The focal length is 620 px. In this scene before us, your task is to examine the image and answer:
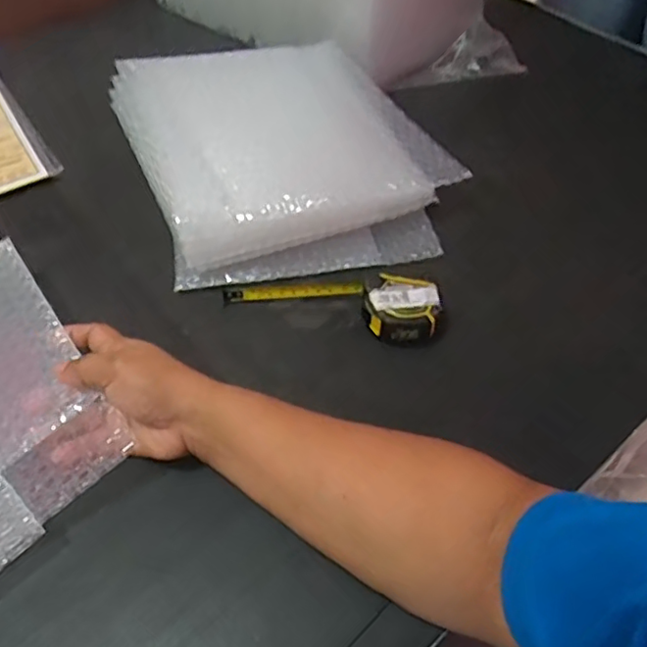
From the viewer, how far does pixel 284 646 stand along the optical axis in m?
0.352

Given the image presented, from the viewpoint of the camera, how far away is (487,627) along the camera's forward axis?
325 millimetres

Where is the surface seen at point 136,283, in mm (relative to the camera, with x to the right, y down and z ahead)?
(-164, -34, 537)

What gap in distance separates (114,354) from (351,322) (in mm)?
196

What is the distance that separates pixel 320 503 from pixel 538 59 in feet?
1.707

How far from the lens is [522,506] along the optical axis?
0.332 m

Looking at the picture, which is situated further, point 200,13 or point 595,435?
point 200,13

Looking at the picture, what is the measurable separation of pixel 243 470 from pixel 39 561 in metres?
0.143

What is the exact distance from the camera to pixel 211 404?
0.388m

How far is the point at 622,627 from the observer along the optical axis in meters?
0.252

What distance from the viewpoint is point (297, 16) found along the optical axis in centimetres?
71.4

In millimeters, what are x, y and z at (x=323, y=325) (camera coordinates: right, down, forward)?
(0, 2, 506)

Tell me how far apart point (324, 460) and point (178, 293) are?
22.7cm

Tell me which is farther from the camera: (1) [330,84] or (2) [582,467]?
(1) [330,84]

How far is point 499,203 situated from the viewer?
2.086 feet

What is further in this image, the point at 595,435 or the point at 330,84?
the point at 330,84

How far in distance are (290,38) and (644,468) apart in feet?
1.943

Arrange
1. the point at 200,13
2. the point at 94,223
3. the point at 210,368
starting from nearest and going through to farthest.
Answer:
the point at 210,368
the point at 94,223
the point at 200,13

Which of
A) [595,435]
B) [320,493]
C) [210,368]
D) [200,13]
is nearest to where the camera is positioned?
[320,493]

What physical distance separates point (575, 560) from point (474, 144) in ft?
1.395

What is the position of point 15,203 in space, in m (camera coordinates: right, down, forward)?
(-0.293, -0.114, 0.582)

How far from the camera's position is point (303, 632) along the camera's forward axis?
35.5cm

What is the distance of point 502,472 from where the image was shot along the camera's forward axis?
35.2 cm
